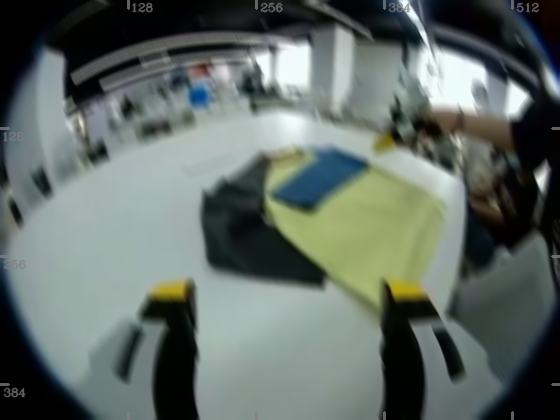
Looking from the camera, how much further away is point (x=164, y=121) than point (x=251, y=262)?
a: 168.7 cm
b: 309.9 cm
b
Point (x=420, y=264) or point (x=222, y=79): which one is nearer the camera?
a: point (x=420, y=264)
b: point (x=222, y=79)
a
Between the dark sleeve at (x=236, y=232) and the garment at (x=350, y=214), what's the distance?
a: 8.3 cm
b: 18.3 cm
b
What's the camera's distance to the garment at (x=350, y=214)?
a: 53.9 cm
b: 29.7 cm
b
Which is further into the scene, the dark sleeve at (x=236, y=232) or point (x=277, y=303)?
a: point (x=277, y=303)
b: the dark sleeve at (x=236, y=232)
b
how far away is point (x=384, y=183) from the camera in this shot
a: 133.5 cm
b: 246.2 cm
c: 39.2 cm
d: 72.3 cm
c
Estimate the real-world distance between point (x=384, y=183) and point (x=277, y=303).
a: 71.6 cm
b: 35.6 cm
b
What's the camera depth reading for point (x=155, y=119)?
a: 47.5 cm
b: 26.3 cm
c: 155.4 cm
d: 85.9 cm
c
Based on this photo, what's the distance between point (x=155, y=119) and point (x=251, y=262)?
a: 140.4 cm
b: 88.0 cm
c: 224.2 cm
c
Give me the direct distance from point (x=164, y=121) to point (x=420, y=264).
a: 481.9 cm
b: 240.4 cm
a
